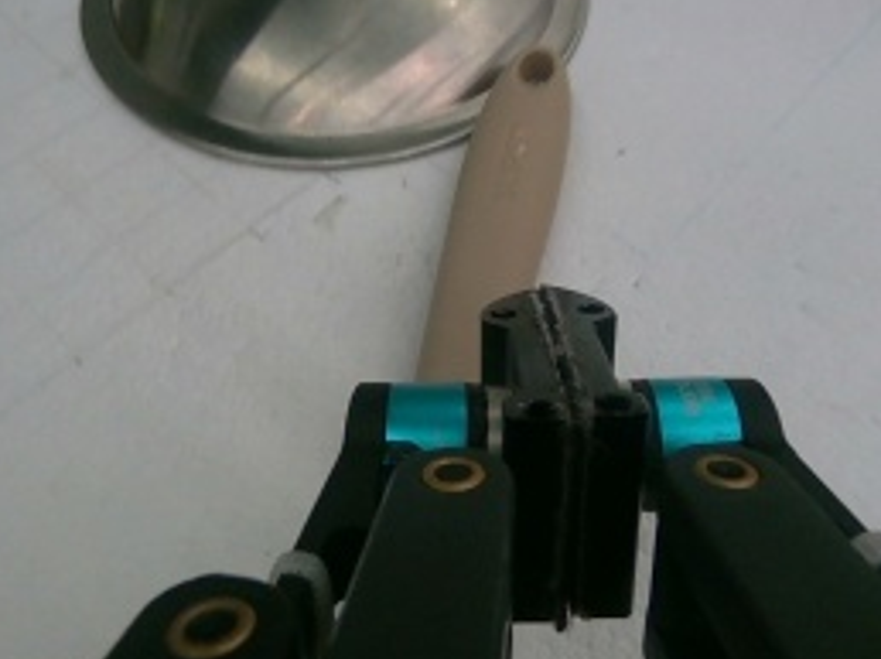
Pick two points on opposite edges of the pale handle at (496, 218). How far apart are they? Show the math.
Physical size ≈ 2.2 cm
Opposite edges: (455, 207), (547, 232)
Apparent size = √((547 − 455)² + (232 − 207)²) = 95 px
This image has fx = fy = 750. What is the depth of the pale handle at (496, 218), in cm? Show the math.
Distance = focal length × physical size / apparent size = 750 × 2.2 / 95 = 17.4 cm
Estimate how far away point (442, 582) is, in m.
0.055
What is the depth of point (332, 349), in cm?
16.1
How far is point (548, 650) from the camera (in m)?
0.130
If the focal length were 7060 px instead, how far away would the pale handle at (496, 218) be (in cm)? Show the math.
Distance = focal length × physical size / apparent size = 7060 × 2.2 / 95 = 163.5 cm
